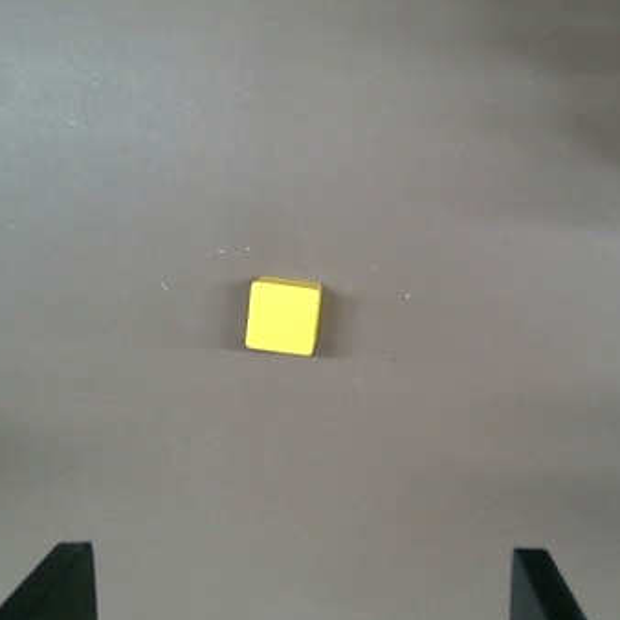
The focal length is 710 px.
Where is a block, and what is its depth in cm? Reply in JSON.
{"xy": [283, 316], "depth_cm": 51.6}
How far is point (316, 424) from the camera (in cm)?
57.7
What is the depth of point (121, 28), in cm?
53.5
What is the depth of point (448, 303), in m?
0.562
